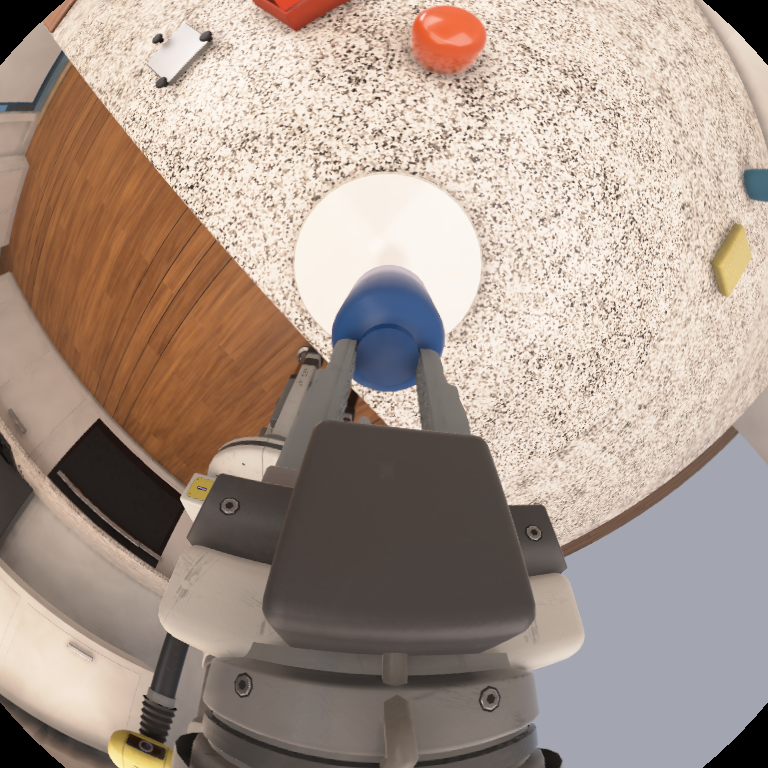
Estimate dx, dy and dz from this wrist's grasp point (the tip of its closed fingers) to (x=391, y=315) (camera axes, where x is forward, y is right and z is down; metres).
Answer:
(-0.010, 0.002, -0.022)

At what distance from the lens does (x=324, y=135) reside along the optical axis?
301mm

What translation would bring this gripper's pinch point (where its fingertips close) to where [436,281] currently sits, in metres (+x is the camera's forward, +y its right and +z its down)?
(0.223, 0.070, -0.125)

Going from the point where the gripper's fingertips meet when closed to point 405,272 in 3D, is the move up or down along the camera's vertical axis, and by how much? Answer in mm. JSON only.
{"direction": "up", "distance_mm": 69}

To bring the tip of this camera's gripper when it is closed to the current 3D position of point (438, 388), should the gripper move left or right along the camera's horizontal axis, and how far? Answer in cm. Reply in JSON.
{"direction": "right", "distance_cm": 2.2}

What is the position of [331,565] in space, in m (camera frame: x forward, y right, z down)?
(0.028, -0.006, 0.020)

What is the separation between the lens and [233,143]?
29.7 centimetres

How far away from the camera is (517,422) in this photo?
0.533m

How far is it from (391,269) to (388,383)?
0.097m

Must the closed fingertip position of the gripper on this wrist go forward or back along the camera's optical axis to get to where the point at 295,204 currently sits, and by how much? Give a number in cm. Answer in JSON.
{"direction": "forward", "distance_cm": 18.5}

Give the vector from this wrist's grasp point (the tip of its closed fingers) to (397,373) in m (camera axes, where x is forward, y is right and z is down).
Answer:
(-0.004, 0.006, 0.009)

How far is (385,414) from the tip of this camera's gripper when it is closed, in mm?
368

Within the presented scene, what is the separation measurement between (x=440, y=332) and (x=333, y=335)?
0.206ft

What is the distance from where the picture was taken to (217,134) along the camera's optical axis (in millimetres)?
286

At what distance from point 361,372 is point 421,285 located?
8.3 centimetres

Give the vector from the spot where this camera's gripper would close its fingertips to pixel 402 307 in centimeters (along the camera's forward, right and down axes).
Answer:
(-1.0, 0.8, -2.6)

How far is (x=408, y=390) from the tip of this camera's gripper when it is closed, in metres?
0.338

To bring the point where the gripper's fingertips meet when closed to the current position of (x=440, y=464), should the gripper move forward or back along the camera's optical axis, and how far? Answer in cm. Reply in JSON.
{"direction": "back", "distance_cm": 12.4}

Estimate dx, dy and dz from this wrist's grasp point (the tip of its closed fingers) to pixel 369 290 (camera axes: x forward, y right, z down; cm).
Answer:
(-0.5, -1.0, -3.8)

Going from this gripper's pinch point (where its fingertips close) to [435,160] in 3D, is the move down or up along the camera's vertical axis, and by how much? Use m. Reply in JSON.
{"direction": "up", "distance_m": 0.281}
